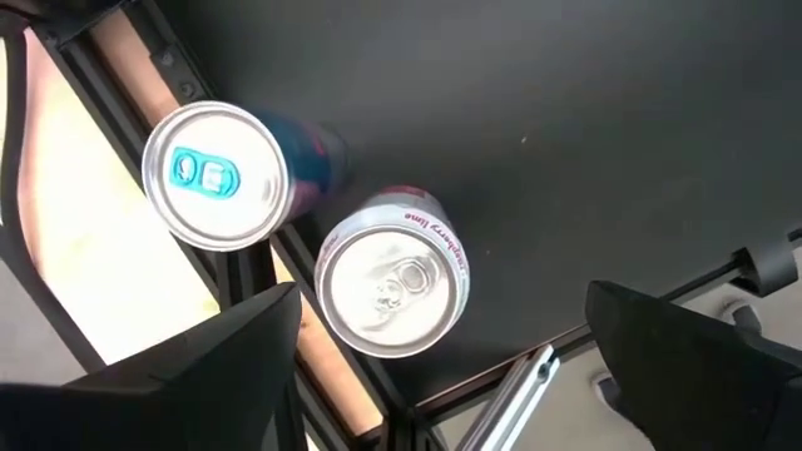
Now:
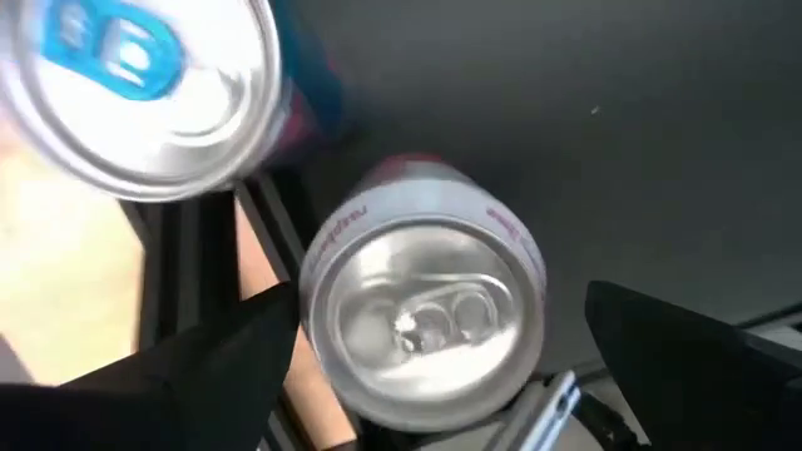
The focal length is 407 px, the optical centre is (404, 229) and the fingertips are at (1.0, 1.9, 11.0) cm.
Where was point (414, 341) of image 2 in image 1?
[384, 302]
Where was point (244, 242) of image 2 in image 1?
[278, 269]
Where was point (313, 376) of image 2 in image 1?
[343, 372]
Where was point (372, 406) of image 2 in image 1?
[362, 347]
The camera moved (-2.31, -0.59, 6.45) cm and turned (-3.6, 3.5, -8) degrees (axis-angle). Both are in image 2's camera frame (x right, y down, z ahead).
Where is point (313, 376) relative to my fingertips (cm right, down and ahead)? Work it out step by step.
In image 1: (343, 372)
Lens distortion: small
With the camera's turn undone = (343, 372) rotated by (3.6, -3.5, 8) degrees = (301, 334)
Shift in y = 334 − 376 = -42 px
Pixels from centre = 334 − 229 = 105 px
Depth = (focal length × move down − pixels from centre × move ahead) ÷ shift = (407 × (-0.59) − 105 × 6.45) ÷ (-42) = (-240.13 − 677.25) ÷ (-42) = -917.38 ÷ (-42) = 21.8 cm
Right of the camera = (x − centre x) × depth ÷ focal length = (313 − 404) × 21.8 ÷ 407 = -4.9 cm
Down from the camera = (y − centre y) × depth ÷ focal length = (376 − 229) × 21.8 ÷ 407 = 7.9 cm
Offset = (right, down, depth) − fingertips = (-4.9, 7.9, 21.8) − (1.0, 1.9, 11.0) = (-5.9, 6.0, 10.8) cm
Between the fingers? no
